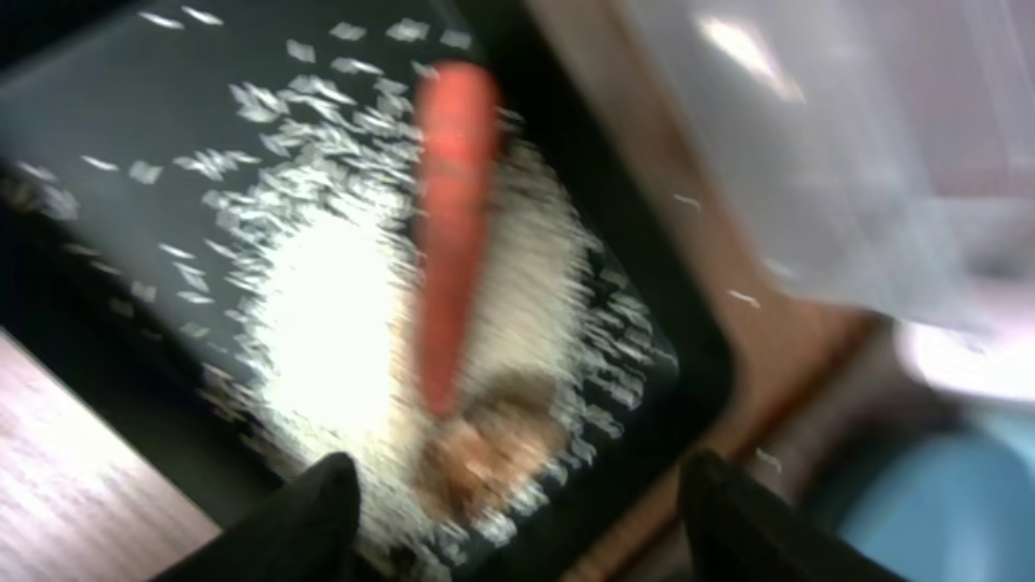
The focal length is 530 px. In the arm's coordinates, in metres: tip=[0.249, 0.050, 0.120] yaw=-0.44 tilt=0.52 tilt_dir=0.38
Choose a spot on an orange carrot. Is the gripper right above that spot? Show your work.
Orange carrot: at (458, 99)
Spot straight below the gripper: (406, 351)
Offset right in the image ≈ 0.016 m
Offset up in the image ≈ 0.094 m
Image right, in the arm's axes = (cos(yaw), sin(yaw)) = (cos(-0.44), sin(-0.44)) = (0.905, -0.426)
Image up, in the arm's axes = (-sin(yaw), cos(yaw)) = (0.426, 0.905)
Move = offset right × image right + offset up × image up = 0.016 × (0.905, -0.426) + 0.094 × (0.426, 0.905) = (0.055, 0.078) m
New position = tip + move = (0.249, 0.050) + (0.055, 0.078) = (0.304, 0.128) m
Distance to move = √(0.055² + 0.078²) = 0.095 m
Lined up (within 0.02 m)? 0.095 ≥ 0.02, so no
